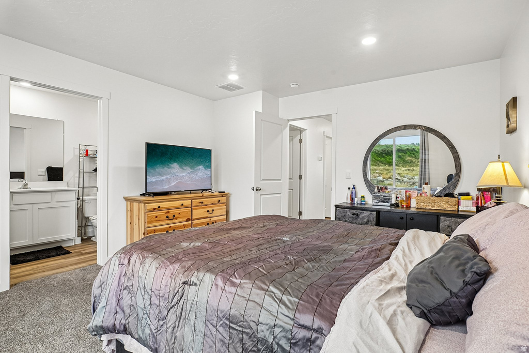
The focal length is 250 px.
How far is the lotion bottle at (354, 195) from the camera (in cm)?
356.0
